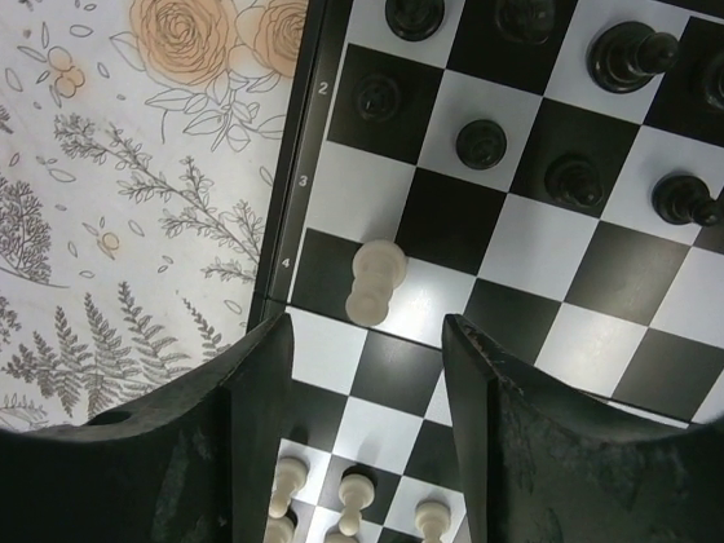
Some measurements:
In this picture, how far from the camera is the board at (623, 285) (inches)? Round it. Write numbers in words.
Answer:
Seven inches.
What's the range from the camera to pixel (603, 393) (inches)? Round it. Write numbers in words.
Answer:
Seven inches.
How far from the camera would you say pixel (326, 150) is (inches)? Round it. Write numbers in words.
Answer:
Seven inches.
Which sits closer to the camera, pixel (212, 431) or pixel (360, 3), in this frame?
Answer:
Pixel (212, 431).
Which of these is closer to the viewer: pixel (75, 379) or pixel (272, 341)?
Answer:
Pixel (272, 341).
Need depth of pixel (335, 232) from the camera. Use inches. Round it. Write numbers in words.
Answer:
Seven inches.
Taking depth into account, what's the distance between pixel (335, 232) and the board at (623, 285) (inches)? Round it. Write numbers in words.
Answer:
Four inches.
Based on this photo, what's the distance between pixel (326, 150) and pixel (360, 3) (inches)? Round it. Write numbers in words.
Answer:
Two inches.
